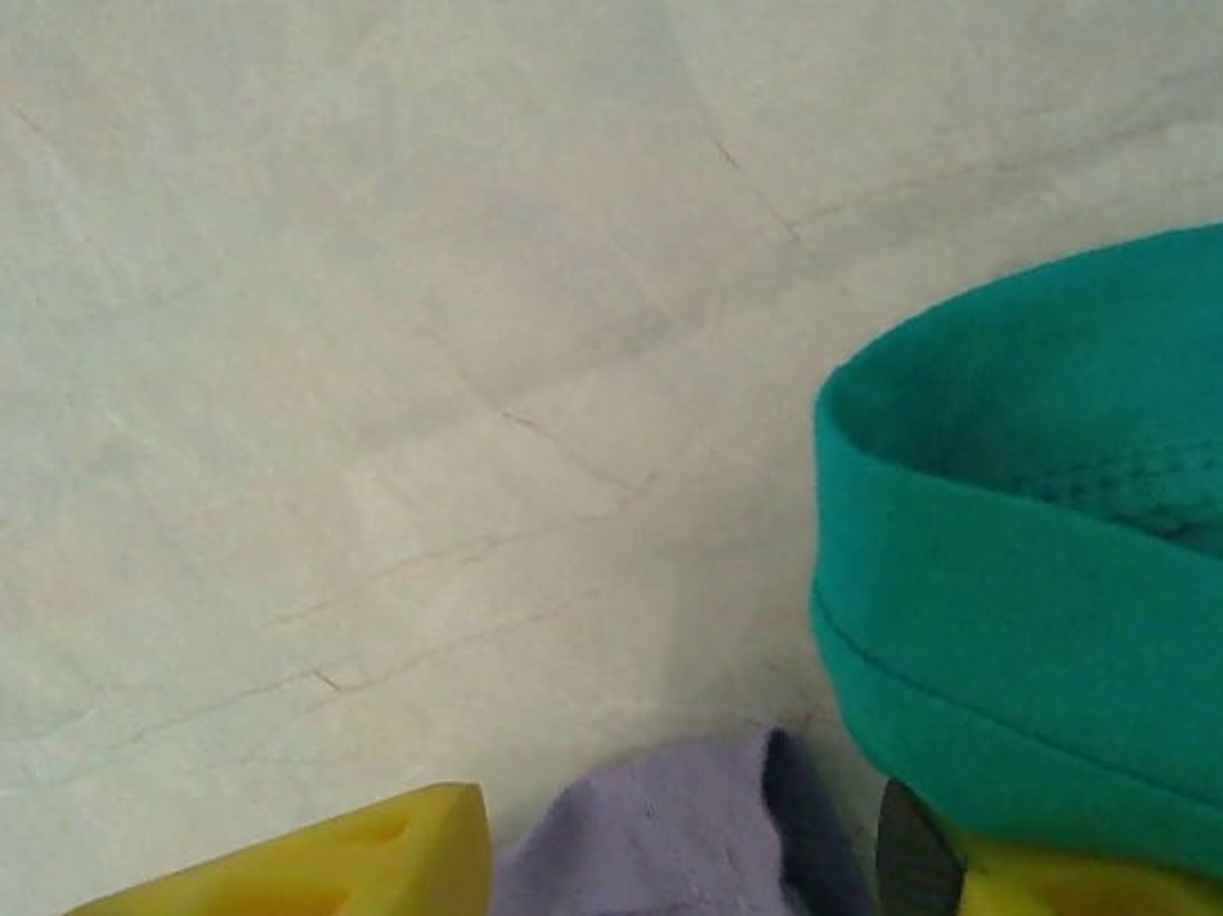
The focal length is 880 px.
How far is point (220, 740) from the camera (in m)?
0.146
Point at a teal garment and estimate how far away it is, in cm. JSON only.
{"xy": [1107, 594], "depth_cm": 6.5}
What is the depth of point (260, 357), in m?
0.131
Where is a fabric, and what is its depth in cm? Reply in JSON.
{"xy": [688, 890], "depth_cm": 11.4}
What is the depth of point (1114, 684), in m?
0.064
